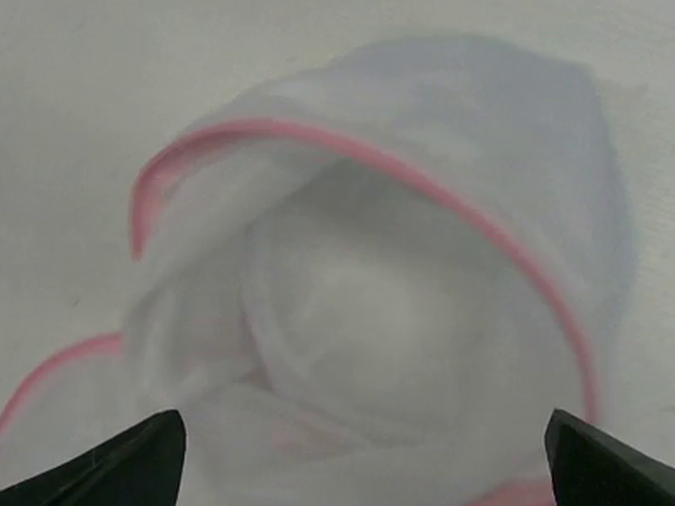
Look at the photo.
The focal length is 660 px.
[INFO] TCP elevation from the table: 13 cm
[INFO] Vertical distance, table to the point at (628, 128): 0 cm
